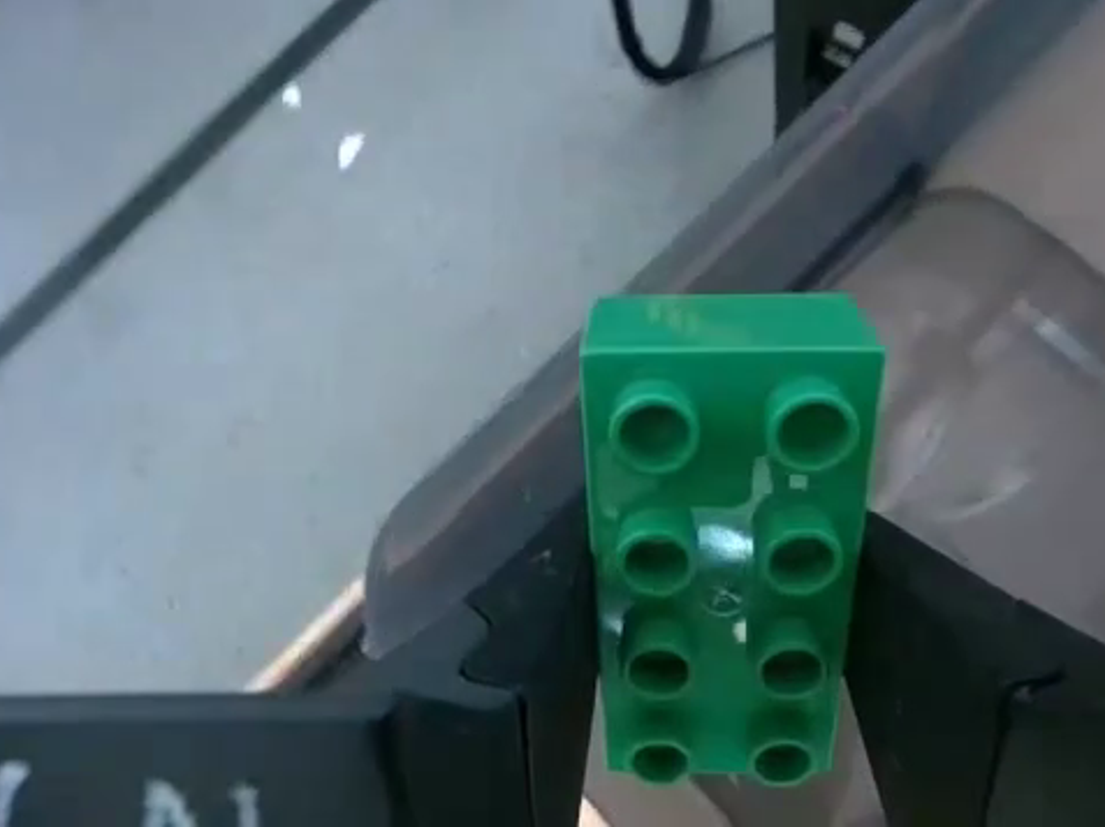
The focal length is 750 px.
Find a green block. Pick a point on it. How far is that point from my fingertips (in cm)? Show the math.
Where the fingertips would meet: pixel (710, 548), depth ≈ 11.0 cm
Green block: pixel (728, 584), depth ≈ 9.0 cm
Ahead = object depth - fingertip depth = 9.0 - 11.0 = -2.0 cm
Right of the fingertips ≈ 0.0 cm
Down from the fingertips ≈ 0.1 cm
Total distance = sqrt(ahead^2 + right^2 + down^2) = sqrt((-2.0)^2 + 0.0^2 + 0.1^2) = 2.0 cm
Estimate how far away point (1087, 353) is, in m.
0.195
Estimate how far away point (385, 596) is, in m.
0.136
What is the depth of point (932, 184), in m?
0.211
